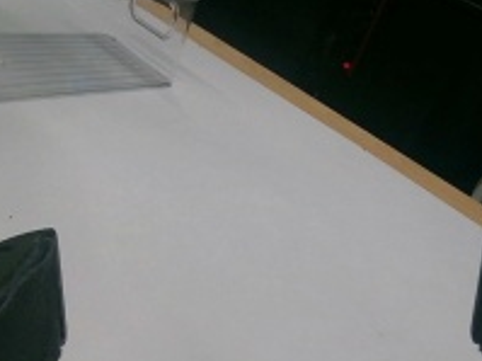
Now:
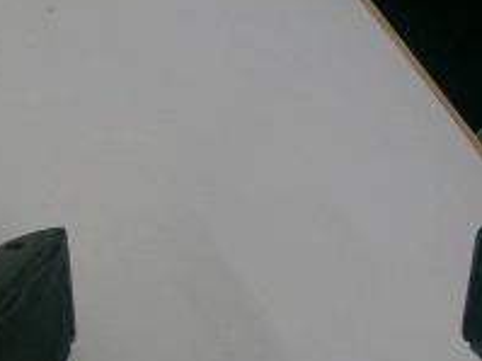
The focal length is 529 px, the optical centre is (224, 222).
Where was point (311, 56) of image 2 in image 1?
[255, 175]
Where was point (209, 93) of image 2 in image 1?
[160, 239]
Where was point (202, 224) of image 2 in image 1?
[165, 355]
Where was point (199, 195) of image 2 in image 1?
[160, 330]
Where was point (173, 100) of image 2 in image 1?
[126, 256]
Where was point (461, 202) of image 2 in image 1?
[436, 256]
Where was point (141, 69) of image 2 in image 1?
[95, 239]
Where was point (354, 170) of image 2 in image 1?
[314, 262]
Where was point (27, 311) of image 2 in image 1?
on the gripper
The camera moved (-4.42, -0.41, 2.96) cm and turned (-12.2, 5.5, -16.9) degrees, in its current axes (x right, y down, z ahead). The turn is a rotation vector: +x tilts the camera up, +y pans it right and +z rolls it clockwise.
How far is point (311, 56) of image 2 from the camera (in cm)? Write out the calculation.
Same point in image 1: (255, 175)
Lens distortion: small
Without the rotation = (255, 175) rotated by (12.2, -5.5, 16.9) degrees = (235, 63)
Shift in x = 235 - 311 = -76 px
Pixels from centre = 235 - 224 = 11 px
Depth = (focal length * move right - pixels from centre * move ahead) / shift = (529 * (-4.42) - 11 * 2.96) / (-76) = (-2338.18 - 32.56) / (-76) = -2370.74 / (-76) = 31.2 cm
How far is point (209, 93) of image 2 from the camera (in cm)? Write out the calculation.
Same point in image 1: (160, 239)
Lens distortion: small
Without the rotation = (160, 239) rotated by (12.2, -5.5, 16.9) degrees = (121, 98)
Shift in x = 121 - 209 = -88 px
Pixels from centre = 121 - 224 = -103 px
Depth = (focal length * move right - pixels from centre * move ahead) / shift = (529 * (-4.42) - (-103) * 2.96) / (-88) = (-2338.18 - (-304.88)) / (-88) = -2033.3 / (-88) = 23.1 cm
